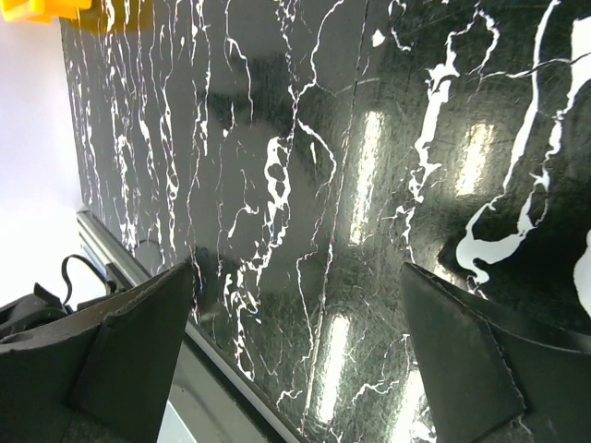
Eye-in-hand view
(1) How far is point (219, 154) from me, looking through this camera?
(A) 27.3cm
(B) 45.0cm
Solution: A
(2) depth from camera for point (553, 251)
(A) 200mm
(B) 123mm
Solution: B
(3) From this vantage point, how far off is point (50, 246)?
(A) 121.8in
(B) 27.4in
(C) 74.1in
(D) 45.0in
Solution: B
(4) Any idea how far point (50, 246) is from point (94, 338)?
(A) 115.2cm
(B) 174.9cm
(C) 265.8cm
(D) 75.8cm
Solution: D
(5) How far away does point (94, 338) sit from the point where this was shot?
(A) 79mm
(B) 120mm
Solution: A
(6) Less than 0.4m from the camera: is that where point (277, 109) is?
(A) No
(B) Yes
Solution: B
